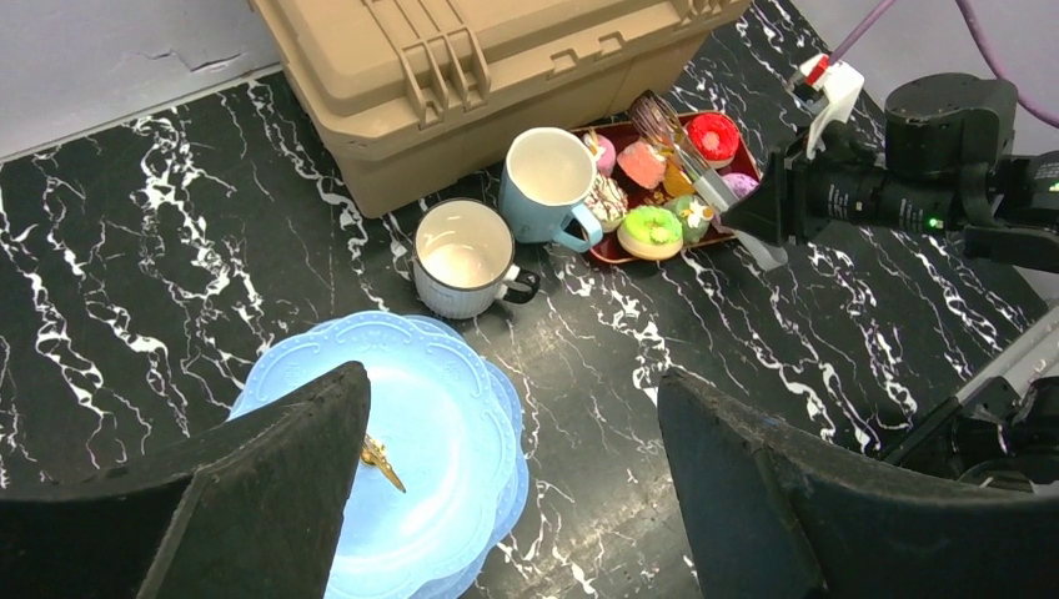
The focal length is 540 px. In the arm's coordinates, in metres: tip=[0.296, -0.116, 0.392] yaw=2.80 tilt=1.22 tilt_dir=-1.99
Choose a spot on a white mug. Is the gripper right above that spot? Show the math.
White mug: at (465, 268)
Going straight down, the gripper lands at: (456, 432)
Error right in the image ≈ 0.011 m
Error up in the image ≈ 0.148 m
Image right, in the arm's axes = (cos(yaw), sin(yaw)) = (cos(2.80), sin(2.80)) = (-0.942, 0.335)
Image up, in the arm's axes = (-sin(yaw), cos(yaw)) = (-0.335, -0.942)
Move = error right × image right + error up × image up = 0.011 × (-0.942, 0.335) + 0.148 × (-0.335, -0.942) = (-0.060, -0.136) m
Target = tip + move = (0.296, -0.116) + (-0.060, -0.136) = (0.236, -0.252) m
Length of the move = √((-0.060)² + (-0.136)²) = 0.149 m
Lined up (within 0.02 m)? 0.149 ≥ 0.02, so no
